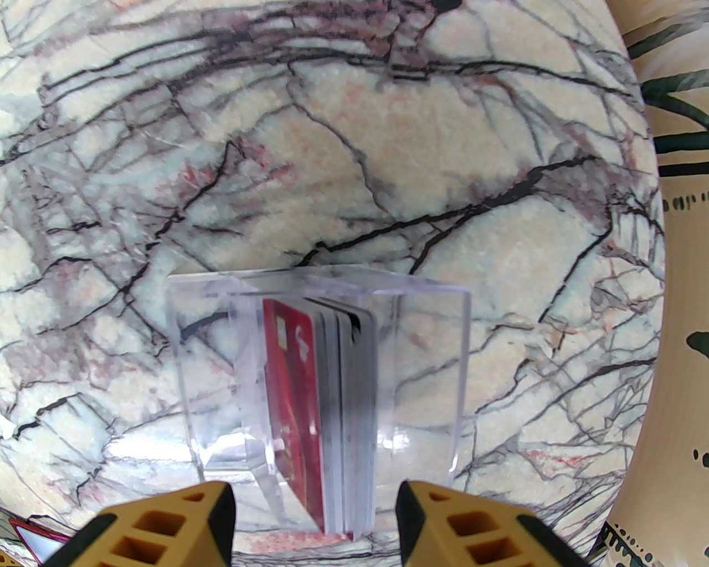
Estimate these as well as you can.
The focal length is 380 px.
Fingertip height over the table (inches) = 3
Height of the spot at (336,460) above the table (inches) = 3
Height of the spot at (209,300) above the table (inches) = 0
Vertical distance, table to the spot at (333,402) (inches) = 3
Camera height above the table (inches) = 7
